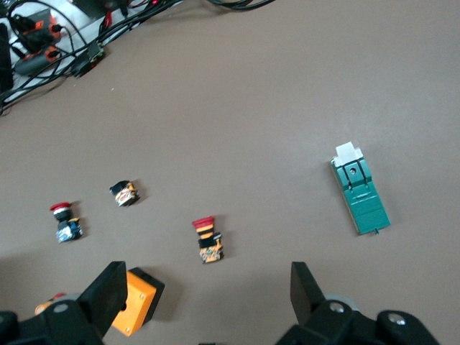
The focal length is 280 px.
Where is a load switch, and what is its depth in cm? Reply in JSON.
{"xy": [360, 189], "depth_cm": 40.3}
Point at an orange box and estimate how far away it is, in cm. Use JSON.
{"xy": [136, 300], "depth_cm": 45.9}
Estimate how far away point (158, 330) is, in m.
0.510
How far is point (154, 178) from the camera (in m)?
0.539
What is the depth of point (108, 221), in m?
0.562
